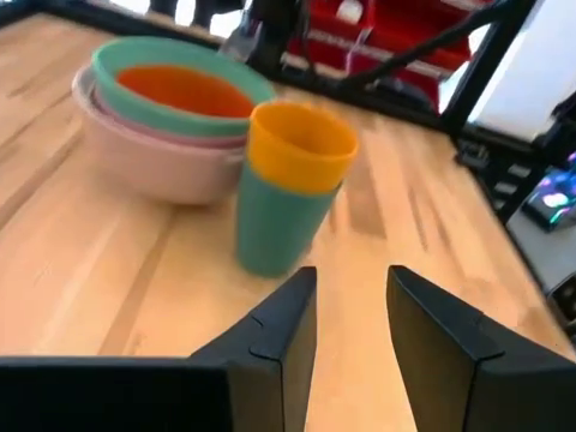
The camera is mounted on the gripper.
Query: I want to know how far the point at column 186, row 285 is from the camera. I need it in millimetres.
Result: Roughly 308 mm.
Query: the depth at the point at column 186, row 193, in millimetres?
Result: Looks like 338 mm.
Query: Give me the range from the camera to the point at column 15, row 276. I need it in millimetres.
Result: 277 mm, roughly.
